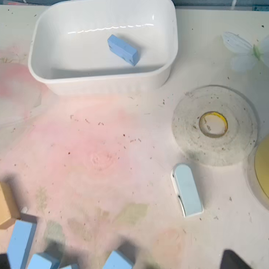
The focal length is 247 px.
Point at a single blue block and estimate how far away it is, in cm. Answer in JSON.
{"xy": [123, 50], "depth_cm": 44.9}
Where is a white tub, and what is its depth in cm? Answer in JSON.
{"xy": [97, 81], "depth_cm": 39.2}
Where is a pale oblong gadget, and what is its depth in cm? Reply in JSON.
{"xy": [187, 190], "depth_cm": 32.1}
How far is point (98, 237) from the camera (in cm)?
35.5
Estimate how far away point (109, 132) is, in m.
0.42
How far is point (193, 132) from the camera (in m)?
0.38
